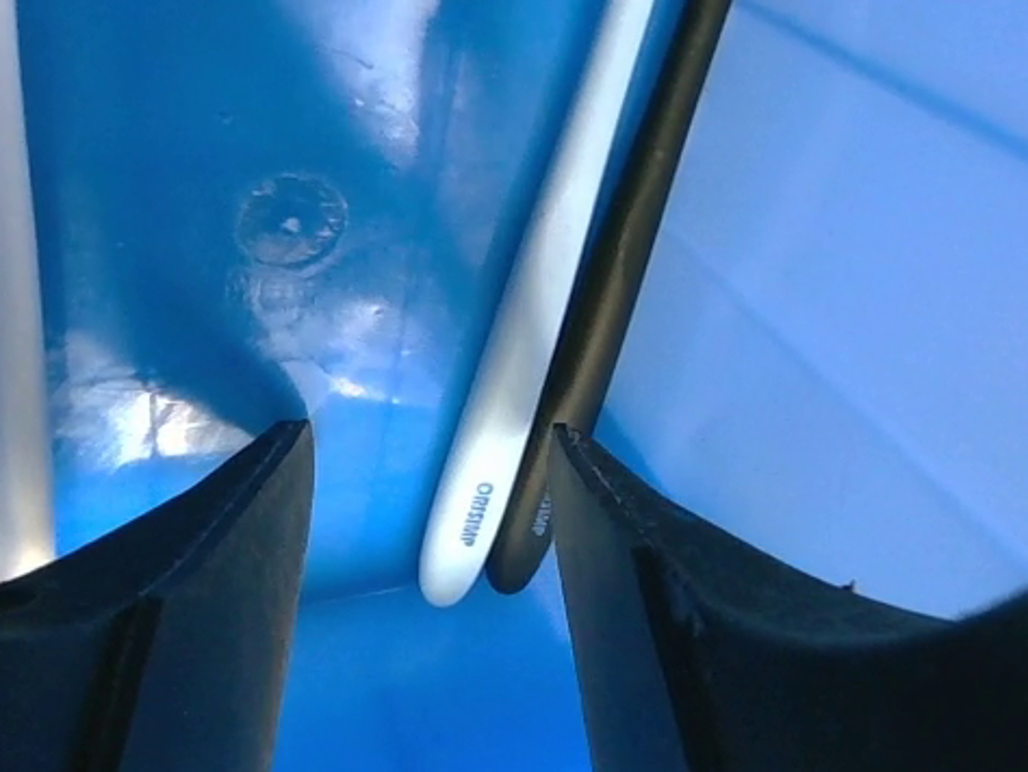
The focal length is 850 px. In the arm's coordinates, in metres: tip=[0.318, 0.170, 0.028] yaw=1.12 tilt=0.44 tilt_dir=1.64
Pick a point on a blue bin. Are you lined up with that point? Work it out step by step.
Blue bin: pixel (330, 14)
Going straight down, the gripper lands at: (409, 411)
Offset right in the image ~ -0.010 m
Offset up in the image ~ 0.073 m
Image right, in the arm's axes = (cos(yaw), sin(yaw)) = (cos(1.12), sin(1.12)) = (0.436, 0.900)
Image up, in the arm's axes = (-sin(yaw), cos(yaw)) = (-0.900, 0.436)
Move = offset right * image right + offset up * image up = -0.010 * (0.436, 0.900) + 0.073 * (-0.900, 0.436) = (-0.070, 0.023) m
Target = tip + move = (0.318, 0.170) + (-0.070, 0.023) = (0.248, 0.193) m
Length of the move = sqrt((-0.070)**2 + 0.023**2) = 0.074 m
Lined up (within 0.02 m)? 0.074 >= 0.02, so no
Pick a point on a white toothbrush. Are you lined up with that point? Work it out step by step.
White toothbrush: pixel (499, 410)
Going straight down, the gripper lands at: (409, 411)
Offset right in the image ~ 0.015 m
Offset up in the image ~ 0.001 m
Image right, in the arm's axes = (cos(yaw), sin(yaw)) = (cos(1.12), sin(1.12)) = (0.436, 0.900)
Image up, in the arm's axes = (-sin(yaw), cos(yaw)) = (-0.900, 0.436)
Move = offset right * image right + offset up * image up = 0.015 * (0.436, 0.900) + 0.001 * (-0.900, 0.436) = (0.006, 0.014) m
Target = tip + move = (0.318, 0.170) + (0.006, 0.014) = (0.324, 0.184) m
Length of the move = sqrt(0.006**2 + 0.014**2) = 0.015 m
Lined up (within 0.02 m)? 0.015 < 0.02, so yes
